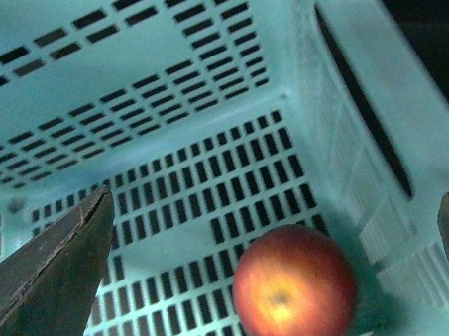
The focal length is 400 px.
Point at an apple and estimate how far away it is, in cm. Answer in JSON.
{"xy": [294, 279], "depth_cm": 22.7}
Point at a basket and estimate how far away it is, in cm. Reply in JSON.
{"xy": [206, 62], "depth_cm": 31.8}
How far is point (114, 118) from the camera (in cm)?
33.6
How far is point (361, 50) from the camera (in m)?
0.166
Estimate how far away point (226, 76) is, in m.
0.343
